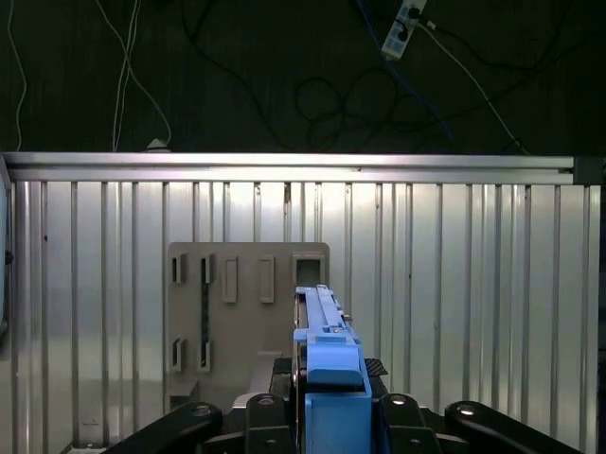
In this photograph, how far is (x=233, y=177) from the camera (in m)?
0.491

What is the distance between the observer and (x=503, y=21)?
1.337 meters

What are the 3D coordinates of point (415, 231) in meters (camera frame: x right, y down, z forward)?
(0.151, 0.000, 0.497)

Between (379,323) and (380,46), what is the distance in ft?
3.800

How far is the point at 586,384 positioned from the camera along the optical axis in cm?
50.1

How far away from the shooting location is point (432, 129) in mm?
1342

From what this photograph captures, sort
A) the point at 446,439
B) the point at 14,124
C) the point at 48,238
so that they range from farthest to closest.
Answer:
the point at 14,124
the point at 48,238
the point at 446,439

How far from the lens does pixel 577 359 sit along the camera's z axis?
0.500 metres

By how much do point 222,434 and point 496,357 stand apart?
0.500 m

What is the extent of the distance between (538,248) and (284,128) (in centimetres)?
100.0

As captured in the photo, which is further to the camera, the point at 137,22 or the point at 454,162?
the point at 137,22

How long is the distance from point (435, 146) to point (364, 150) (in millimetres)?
256

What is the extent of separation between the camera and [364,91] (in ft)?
4.382

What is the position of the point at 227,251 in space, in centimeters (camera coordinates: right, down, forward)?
(-9.4, 2.5, 48.3)

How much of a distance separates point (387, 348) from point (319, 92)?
1.062 metres

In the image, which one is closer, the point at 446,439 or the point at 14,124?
the point at 446,439

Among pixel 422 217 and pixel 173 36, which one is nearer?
pixel 422 217

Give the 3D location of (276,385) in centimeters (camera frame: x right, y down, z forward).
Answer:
(-0.9, 5.4, 13.0)

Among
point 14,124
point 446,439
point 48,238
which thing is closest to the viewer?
point 446,439

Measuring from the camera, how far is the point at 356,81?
4.378ft

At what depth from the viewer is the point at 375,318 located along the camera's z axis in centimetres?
49.7

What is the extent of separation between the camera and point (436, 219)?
0.497 metres

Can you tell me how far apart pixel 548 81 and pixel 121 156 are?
58.65 inches
